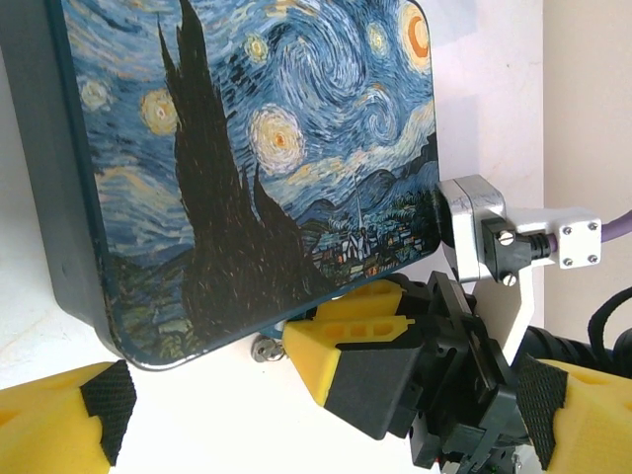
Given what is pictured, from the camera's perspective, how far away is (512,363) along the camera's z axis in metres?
0.18

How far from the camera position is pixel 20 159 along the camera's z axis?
141mm

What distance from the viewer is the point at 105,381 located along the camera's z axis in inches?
3.29

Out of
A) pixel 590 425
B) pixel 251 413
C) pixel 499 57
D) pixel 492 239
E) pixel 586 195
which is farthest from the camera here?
pixel 586 195

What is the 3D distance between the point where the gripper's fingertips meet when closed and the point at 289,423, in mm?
166

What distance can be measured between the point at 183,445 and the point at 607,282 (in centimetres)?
65.9

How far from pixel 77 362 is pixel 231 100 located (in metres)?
0.12

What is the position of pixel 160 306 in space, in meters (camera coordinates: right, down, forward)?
(-0.043, 0.019, 0.106)

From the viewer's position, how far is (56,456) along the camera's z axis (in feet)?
0.23

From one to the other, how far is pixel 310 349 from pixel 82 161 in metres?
0.13

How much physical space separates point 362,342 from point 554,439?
0.10 metres

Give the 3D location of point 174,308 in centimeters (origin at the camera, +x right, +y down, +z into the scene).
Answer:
(-4.0, 2.0, 10.9)

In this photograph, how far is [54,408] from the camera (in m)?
0.07

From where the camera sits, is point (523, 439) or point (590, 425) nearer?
point (590, 425)

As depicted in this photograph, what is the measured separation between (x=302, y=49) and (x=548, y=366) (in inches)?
4.86

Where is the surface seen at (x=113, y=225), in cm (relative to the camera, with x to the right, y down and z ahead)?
(-5.1, -0.3, 9.6)

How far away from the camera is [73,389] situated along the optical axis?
0.247ft

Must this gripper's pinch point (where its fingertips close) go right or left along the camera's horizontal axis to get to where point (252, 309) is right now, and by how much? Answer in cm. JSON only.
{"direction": "left", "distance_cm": 2.3}

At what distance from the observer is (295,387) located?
0.24m

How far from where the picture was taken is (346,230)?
0.517 feet

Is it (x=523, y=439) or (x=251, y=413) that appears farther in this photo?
(x=251, y=413)

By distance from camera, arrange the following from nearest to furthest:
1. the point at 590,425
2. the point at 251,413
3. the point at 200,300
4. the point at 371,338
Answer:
the point at 590,425 → the point at 200,300 → the point at 371,338 → the point at 251,413

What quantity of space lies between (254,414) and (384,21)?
0.21 metres

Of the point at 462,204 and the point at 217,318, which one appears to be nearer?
the point at 217,318

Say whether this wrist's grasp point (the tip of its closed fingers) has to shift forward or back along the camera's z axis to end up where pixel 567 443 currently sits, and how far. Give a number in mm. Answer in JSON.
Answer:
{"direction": "back", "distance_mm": 17}

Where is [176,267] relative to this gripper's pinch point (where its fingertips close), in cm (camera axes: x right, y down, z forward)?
(-4.1, -2.6, 1.5)

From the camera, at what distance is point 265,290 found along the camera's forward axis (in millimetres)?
130
